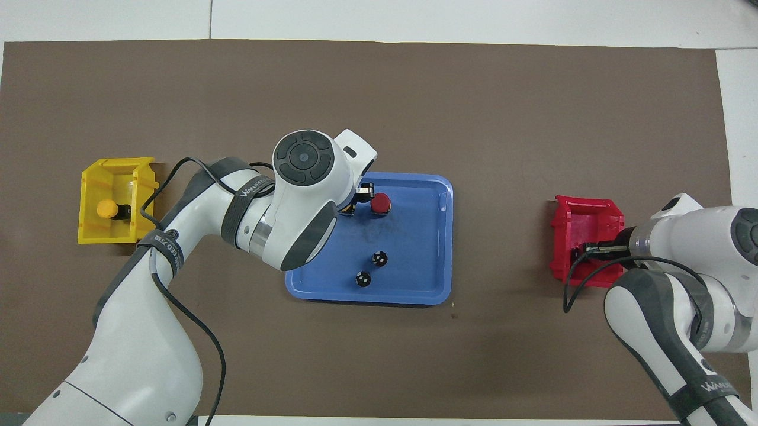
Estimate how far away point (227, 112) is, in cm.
88.4
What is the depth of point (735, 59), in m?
0.90
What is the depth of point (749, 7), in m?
0.91
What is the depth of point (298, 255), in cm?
49.4
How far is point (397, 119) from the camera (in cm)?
88.2
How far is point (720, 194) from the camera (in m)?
0.86
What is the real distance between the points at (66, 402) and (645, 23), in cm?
118.0
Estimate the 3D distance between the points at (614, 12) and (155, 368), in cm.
109.0
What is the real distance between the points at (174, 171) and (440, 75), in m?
0.61
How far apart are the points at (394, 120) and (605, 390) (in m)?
0.70
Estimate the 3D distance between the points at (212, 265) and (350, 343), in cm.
32.6
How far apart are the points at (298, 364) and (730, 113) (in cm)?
106.4
